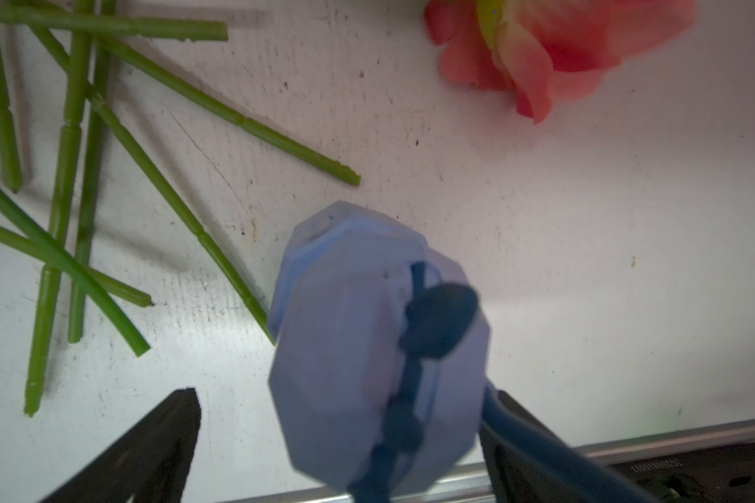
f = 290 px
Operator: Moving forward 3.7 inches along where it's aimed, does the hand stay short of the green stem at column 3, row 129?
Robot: No.
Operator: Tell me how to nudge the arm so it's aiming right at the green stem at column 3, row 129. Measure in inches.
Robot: 5.6 to the left and 2.9 up
